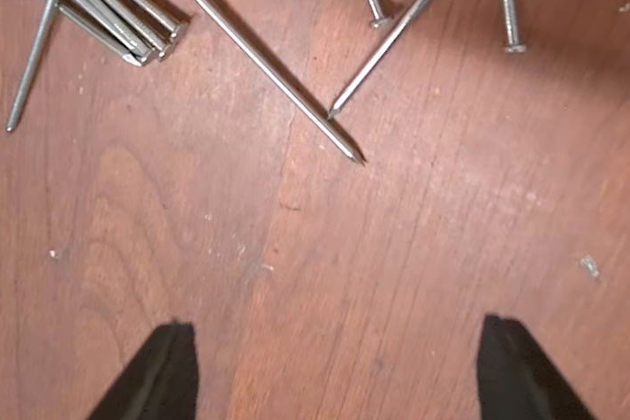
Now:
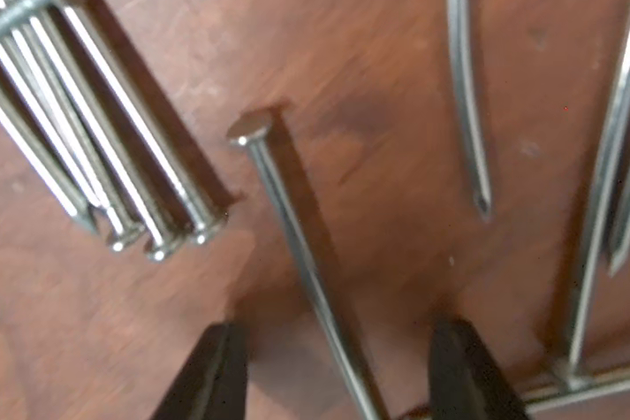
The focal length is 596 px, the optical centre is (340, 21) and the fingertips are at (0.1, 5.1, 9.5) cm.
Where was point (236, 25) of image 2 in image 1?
out of view
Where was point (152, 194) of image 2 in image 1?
[151, 28]
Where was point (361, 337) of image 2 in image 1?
[284, 65]
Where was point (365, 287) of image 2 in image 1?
[271, 34]
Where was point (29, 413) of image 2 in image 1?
[159, 197]
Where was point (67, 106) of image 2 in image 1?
[102, 4]
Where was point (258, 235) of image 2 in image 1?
[211, 32]
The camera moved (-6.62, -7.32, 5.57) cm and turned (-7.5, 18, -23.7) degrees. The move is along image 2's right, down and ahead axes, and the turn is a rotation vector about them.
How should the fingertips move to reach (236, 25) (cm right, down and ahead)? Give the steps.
In image 1: out of view, so can't triangulate
Estimated depth ≈ 8.1 cm
Right of the camera = (x − centre x) × depth ÷ focal length = (236 − 340) × 8.1 ÷ 596 = -1.4 cm
Down from the camera = (y − centre y) × depth ÷ focal length = (25 − 21) × 8.1 ÷ 596 = 0.1 cm
Offset = (right, down, depth) − fingertips = (-1.4, 0.1, 8.1) − (0.1, 5.1, 9.5) = (-1.5, -5.0, -1.4) cm
Between the fingers? no
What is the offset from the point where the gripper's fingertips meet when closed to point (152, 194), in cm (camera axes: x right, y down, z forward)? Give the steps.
In image 1: (151, 28)
Lens distortion: small
With the camera's turn undone = (151, 28) rotated by (7.5, -18, 23.7) degrees = (-52, -189)
Parallax in y = -189 − 194 = -383 px
Pixels from centre = -189 − 21 = -210 px
Depth = (focal length × move down − pixels from centre × move ahead) ÷ parallax = (596 × (-7.32) − (-210) × 5.57) ÷ (-383) = (-4362.72 − (-1169.7)) ÷ (-383) = -3193.02 ÷ (-383) = 8.3 cm
Right of the camera = (x − centre x) × depth ÷ focal length = (152 − 340) × 8.3 ÷ 596 = -2.6 cm
Down from the camera = (y − centre y) × depth ÷ focal length = (194 − 21) × 8.3 ÷ 596 = 2.4 cm
Offset = (right, down, depth) − fingertips = (-2.6, 2.4, 8.3) − (0.1, 5.1, 9.5) = (-2.7, -2.7, -1.2) cm
Between the fingers? no
